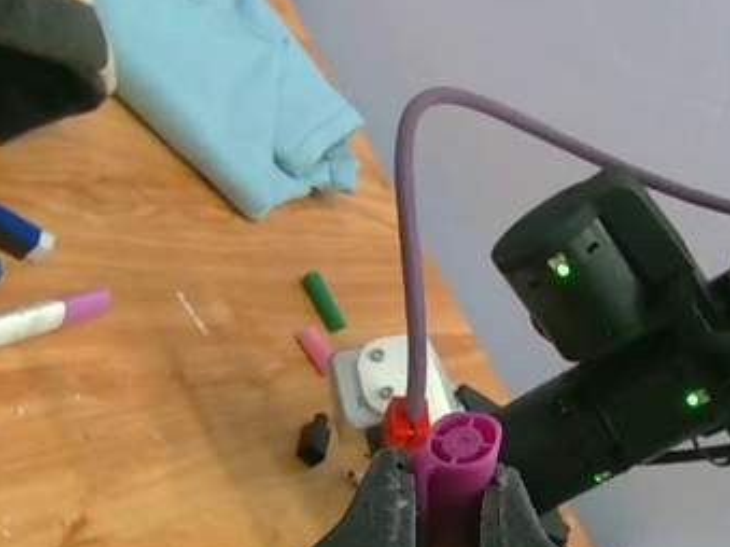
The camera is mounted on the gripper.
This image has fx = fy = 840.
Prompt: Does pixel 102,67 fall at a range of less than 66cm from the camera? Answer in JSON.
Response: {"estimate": true}

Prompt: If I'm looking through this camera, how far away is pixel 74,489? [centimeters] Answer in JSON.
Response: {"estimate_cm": 32.6}

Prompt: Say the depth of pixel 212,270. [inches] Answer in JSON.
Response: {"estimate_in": 19.3}

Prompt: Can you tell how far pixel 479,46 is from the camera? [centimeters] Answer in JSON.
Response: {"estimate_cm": 83.8}

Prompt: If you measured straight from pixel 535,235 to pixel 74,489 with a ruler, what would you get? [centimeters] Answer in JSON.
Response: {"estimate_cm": 20.6}

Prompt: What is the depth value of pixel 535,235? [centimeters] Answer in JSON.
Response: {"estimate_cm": 34.1}

